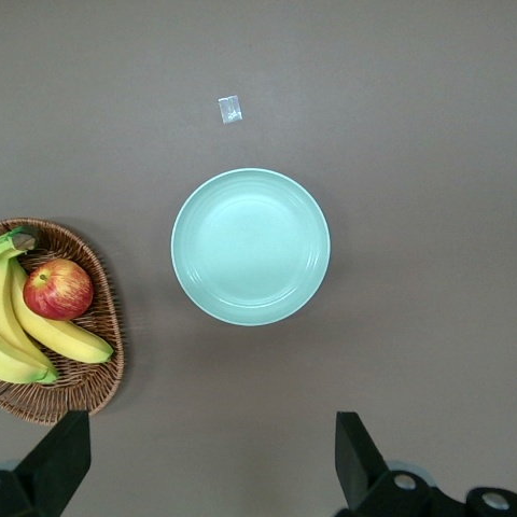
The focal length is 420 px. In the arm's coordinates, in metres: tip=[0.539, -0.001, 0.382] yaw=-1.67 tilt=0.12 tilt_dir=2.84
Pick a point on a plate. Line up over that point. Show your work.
Plate: pixel (252, 245)
Spot straight below the gripper: (239, 250)
Gap right in the image ≈ 0.016 m
Gap up in the image ≈ 0.008 m
Image right, in the arm's axes = (cos(yaw), sin(yaw)) = (cos(-1.67), sin(-1.67)) = (-0.099, -0.995)
Image up, in the arm's axes = (-sin(yaw), cos(yaw)) = (0.995, -0.099)
Move = gap right · image right + gap up · image up = 0.016 · (-0.099, -0.995) + 0.008 · (0.995, -0.099) = (0.006, -0.017) m
Goal = tip + move = (0.539, -0.001) + (0.006, -0.017) = (0.545, -0.018) m
Length of the move = √(0.006² + (-0.017)²) = 0.018 m
Already lined up (within 0.02 m)? 0.018 < 0.02, so yes
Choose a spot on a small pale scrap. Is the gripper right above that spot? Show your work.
Small pale scrap: pixel (229, 109)
Spot straight below the gripper: (239, 250)
Gap right in the image ≈ -0.008 m
Gap up in the image ≈ 0.174 m
Image right, in the arm's axes = (cos(yaw), sin(yaw)) = (cos(-1.67), sin(-1.67)) = (-0.099, -0.995)
Image up, in the arm's axes = (-sin(yaw), cos(yaw)) = (0.995, -0.099)
Move = gap right · image right + gap up · image up = -0.008 · (-0.099, -0.995) + 0.174 · (0.995, -0.099) = (0.174, -0.009) m
Goal = tip + move = (0.539, -0.001) + (0.174, -0.009) = (0.713, -0.010) m
Length of the move = √(0.174² + (-0.009)²) = 0.174 m
Lined up (within 0.02 m)? 0.174 ≥ 0.02, so no
